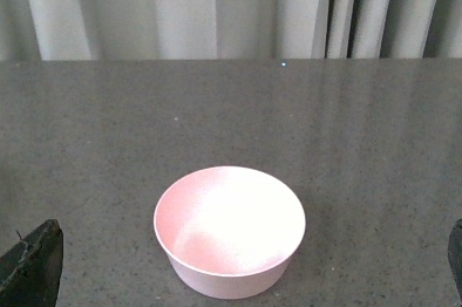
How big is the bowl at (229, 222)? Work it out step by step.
Real span: about 12.0 cm
Edges: (155, 232), (304, 232)
Span in pixels = 304 - 155 = 149 px
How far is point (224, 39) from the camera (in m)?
0.711
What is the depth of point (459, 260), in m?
0.097
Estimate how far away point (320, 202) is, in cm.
45.6
